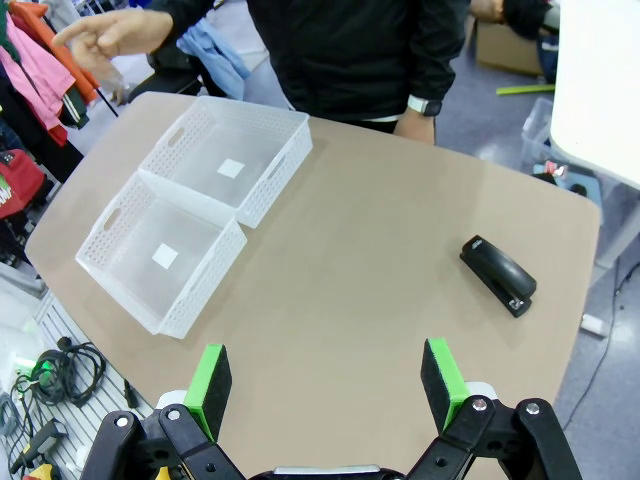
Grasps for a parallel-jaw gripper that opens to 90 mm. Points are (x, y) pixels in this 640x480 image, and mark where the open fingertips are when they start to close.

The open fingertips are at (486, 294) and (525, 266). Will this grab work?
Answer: Yes

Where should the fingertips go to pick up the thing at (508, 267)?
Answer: [[482, 290], [517, 259]]

